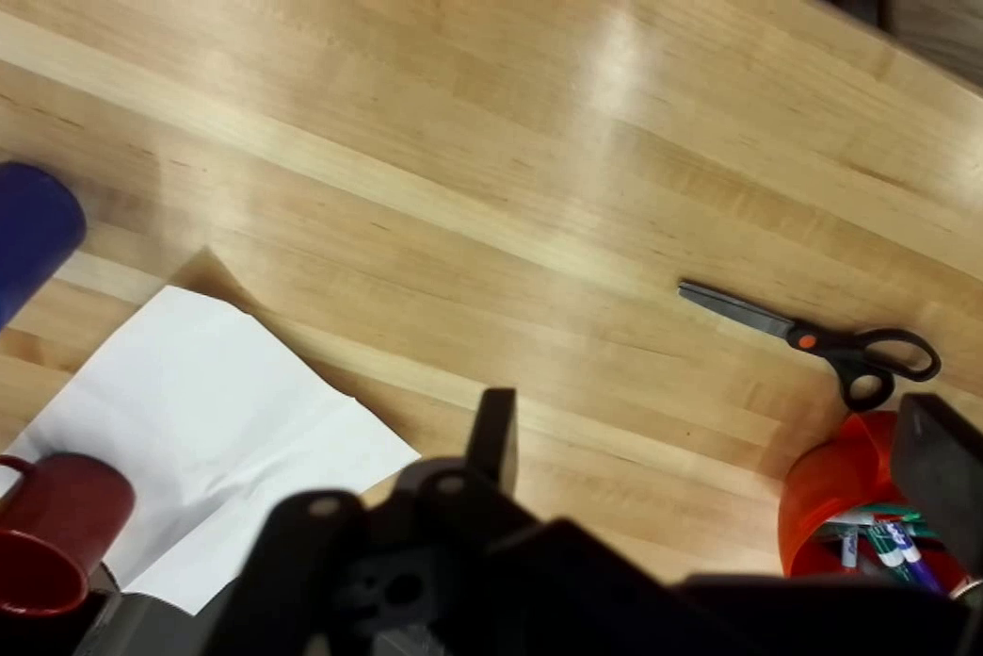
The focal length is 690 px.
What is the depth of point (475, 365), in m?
0.491
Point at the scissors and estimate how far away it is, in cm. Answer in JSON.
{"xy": [838, 347], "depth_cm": 47.2}
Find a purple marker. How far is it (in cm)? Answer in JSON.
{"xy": [913, 552], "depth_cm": 50.5}
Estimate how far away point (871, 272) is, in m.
0.458
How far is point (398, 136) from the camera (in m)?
0.399
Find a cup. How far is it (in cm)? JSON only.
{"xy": [51, 526], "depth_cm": 47.0}
